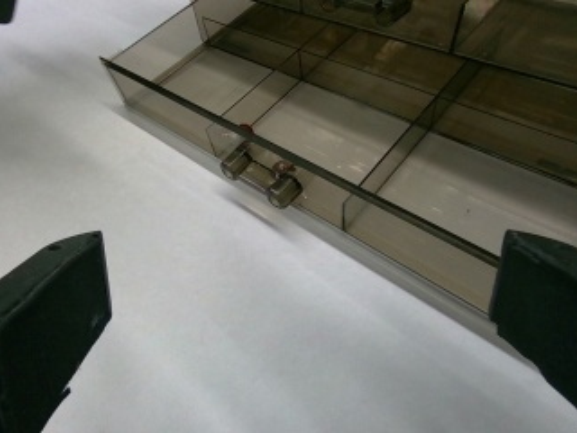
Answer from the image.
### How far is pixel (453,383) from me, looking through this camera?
0.117 m

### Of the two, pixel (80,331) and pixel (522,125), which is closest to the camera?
pixel (80,331)

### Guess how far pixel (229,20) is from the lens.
0.214 m

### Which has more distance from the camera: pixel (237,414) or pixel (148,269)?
pixel (148,269)

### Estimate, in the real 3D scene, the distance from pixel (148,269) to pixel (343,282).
0.074 m

